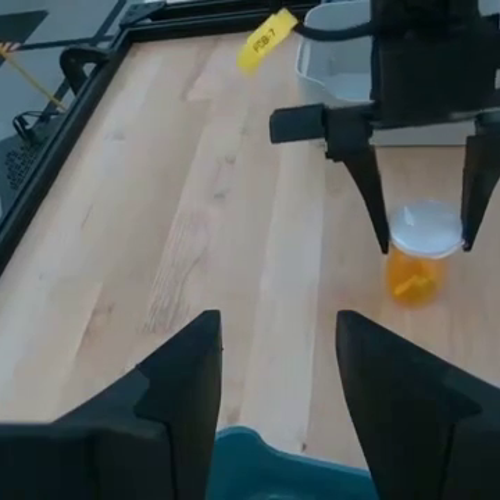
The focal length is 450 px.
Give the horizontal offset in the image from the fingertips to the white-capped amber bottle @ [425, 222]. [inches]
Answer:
4.3 in to the right
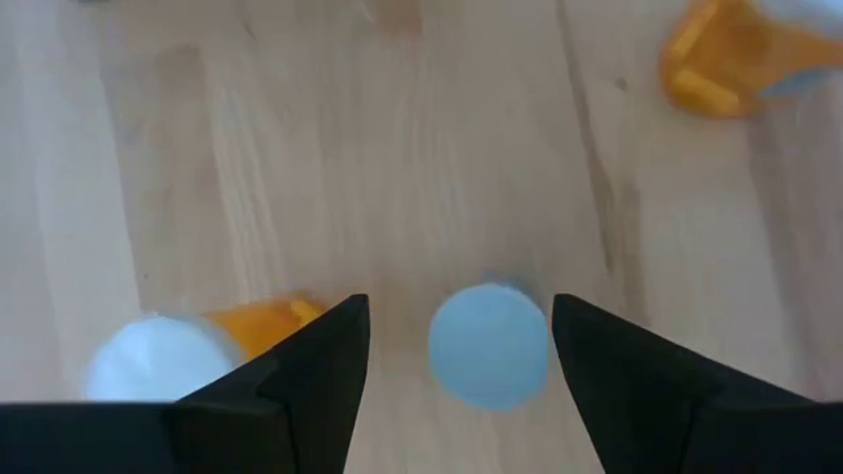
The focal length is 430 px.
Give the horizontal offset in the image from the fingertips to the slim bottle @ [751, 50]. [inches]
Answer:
3.5 in to the right
